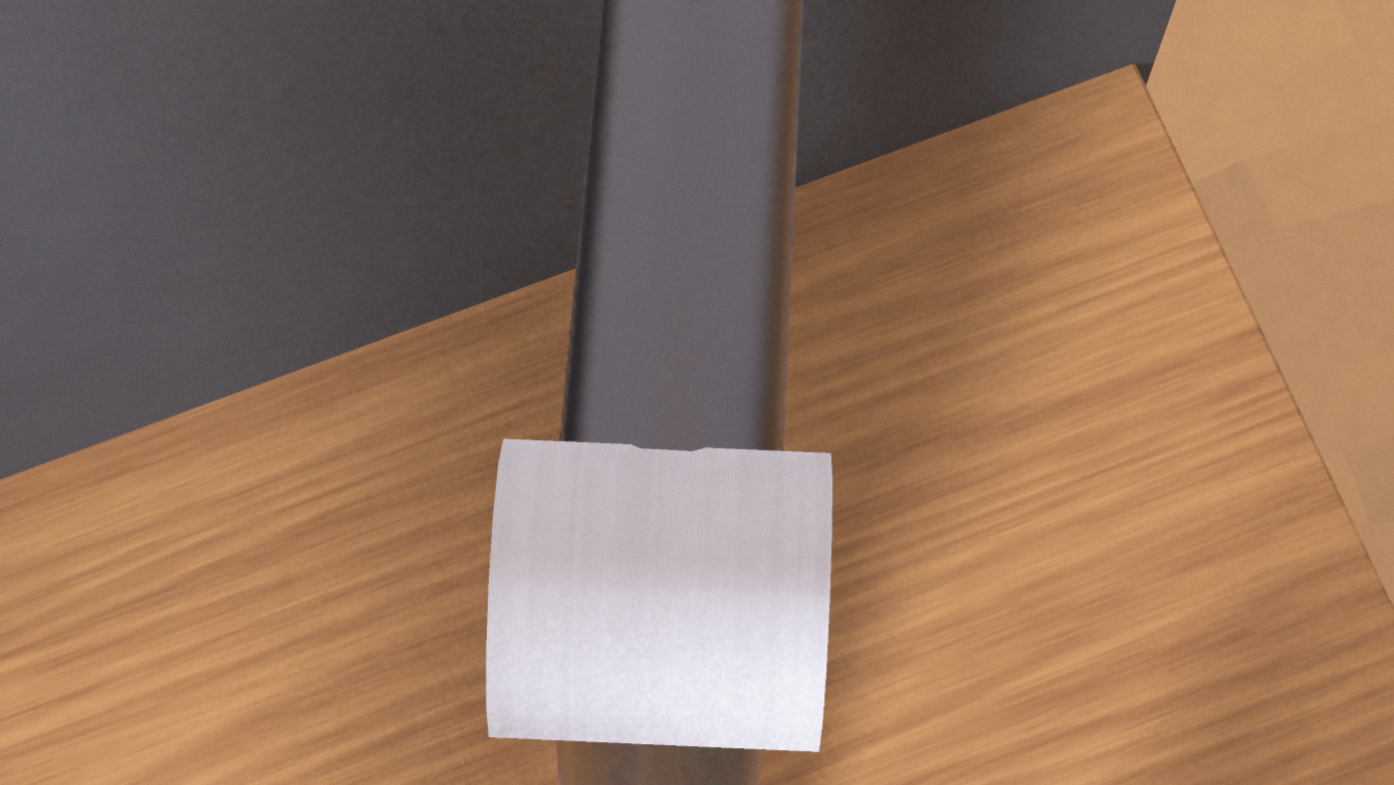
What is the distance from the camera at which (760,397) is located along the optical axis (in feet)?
2.211

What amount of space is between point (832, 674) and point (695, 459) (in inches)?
27.87

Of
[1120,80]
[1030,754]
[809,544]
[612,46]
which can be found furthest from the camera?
[1120,80]

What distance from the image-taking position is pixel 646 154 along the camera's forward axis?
70.5 cm

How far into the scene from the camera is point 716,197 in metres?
0.696

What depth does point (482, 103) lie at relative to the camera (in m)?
1.203

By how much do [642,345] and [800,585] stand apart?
69 mm

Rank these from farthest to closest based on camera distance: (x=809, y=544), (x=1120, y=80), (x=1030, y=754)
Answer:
(x=1120, y=80)
(x=1030, y=754)
(x=809, y=544)

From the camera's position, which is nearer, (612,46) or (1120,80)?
(612,46)

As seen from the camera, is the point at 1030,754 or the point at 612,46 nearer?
the point at 612,46

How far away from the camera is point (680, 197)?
2.281 ft

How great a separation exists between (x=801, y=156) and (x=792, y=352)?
0.273 ft

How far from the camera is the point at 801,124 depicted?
1347 millimetres

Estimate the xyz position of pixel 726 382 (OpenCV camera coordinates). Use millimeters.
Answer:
(6, -2, 669)

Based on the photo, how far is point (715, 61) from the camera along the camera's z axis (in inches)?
28.33

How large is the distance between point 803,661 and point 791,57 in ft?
0.547

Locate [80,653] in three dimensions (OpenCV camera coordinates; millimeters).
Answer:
(-255, 108, 1348)

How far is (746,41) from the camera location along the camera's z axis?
72.7cm

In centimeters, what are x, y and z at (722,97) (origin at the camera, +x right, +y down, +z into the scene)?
(0.6, -6.5, 71.4)

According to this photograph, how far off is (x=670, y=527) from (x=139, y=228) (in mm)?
595

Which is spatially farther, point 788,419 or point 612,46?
point 788,419

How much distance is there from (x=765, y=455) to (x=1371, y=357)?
1706 millimetres

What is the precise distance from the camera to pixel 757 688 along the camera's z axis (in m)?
0.635
